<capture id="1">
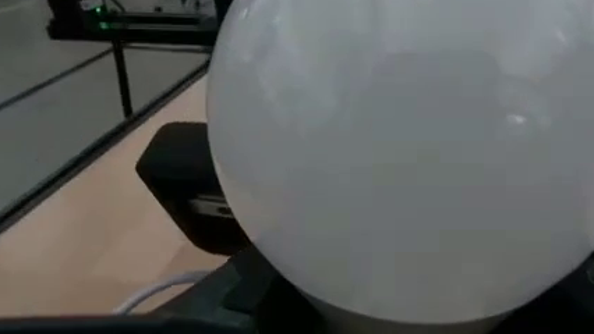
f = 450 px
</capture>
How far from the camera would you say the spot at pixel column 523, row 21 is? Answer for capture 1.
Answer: around 4.8 cm
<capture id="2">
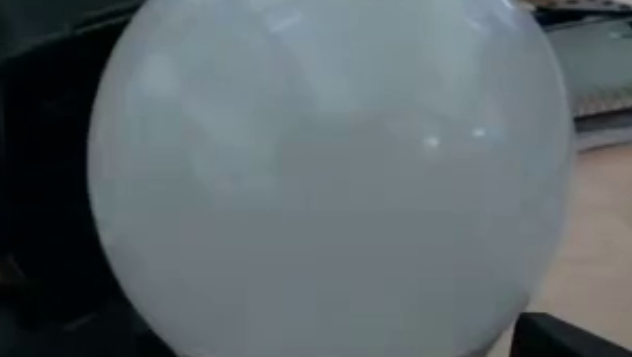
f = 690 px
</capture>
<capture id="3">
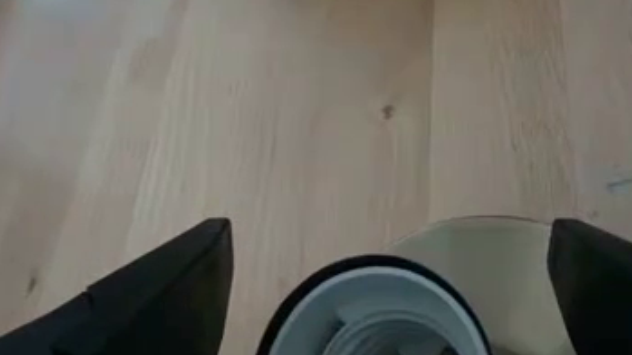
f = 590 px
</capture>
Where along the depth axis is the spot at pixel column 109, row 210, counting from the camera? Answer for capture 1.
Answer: around 30.5 cm
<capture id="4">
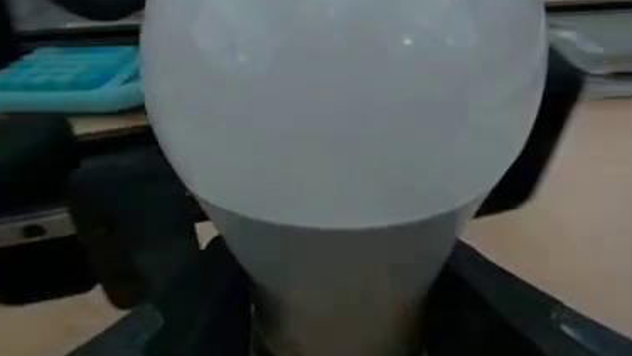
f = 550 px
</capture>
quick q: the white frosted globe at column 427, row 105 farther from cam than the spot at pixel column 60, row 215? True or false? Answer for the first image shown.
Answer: false
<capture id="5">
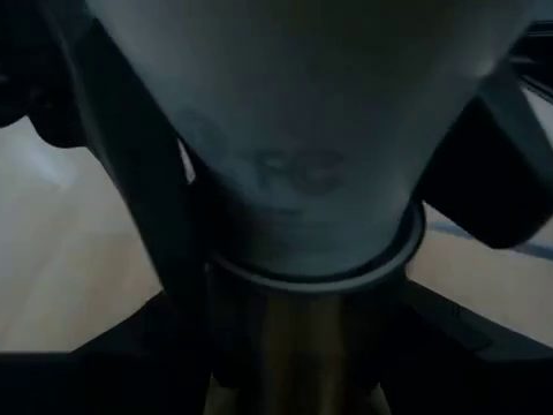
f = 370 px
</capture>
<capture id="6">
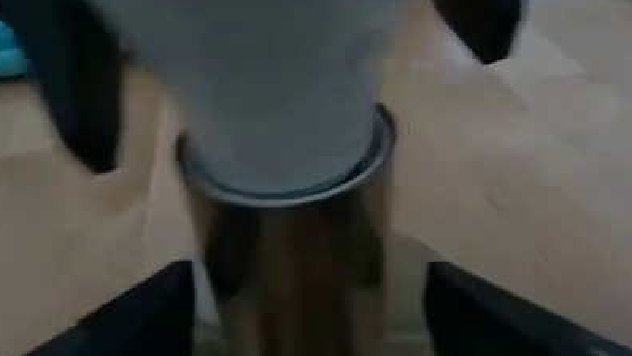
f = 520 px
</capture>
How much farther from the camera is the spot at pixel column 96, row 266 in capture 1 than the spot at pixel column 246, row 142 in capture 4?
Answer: 20.4 cm
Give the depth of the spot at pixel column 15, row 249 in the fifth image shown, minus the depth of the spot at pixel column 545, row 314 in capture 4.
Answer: 11.7 cm
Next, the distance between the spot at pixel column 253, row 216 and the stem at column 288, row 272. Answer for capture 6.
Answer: around 1.6 cm
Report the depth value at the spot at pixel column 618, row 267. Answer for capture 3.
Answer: around 8.6 cm
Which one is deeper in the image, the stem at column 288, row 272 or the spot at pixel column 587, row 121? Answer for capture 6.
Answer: the spot at pixel column 587, row 121
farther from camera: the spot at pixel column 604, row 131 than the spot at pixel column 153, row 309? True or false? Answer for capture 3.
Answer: true
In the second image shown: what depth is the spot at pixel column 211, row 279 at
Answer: around 7.6 cm
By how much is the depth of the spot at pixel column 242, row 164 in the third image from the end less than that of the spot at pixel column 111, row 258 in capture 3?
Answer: 17.8 cm
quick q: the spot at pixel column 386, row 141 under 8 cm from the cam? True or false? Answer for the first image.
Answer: true
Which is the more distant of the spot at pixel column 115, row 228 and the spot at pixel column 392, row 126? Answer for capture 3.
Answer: the spot at pixel column 115, row 228
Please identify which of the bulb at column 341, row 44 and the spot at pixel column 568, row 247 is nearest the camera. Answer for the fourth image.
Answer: the bulb at column 341, row 44
